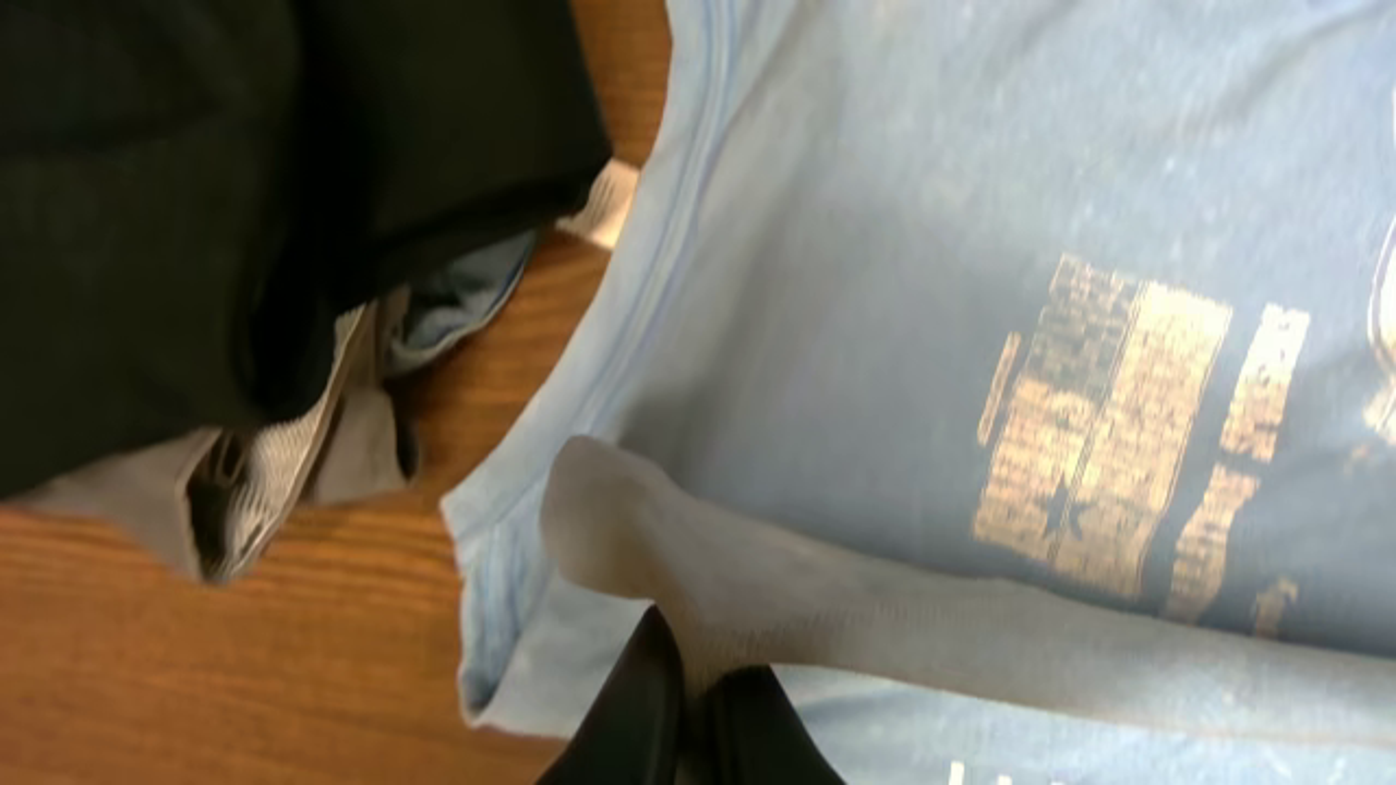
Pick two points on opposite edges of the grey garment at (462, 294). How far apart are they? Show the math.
Actual span ≈ 5.7 cm
Edges: (389, 344), (535, 245)
Apparent span = √((535 - 389)² + (344 - 245)²) = 176 px
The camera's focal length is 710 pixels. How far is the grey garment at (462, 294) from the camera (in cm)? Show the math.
Distance from the camera = focal length · actual span / apparent span = 710 · 5.7 / 176 = 23.0 cm
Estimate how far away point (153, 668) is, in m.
0.26
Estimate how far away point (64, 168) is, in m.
0.11
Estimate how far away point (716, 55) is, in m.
0.23
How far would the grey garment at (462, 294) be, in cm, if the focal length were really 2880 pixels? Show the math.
Distance from the camera = focal length · actual span / apparent span = 2880 · 5.7 / 176 = 93.3 cm
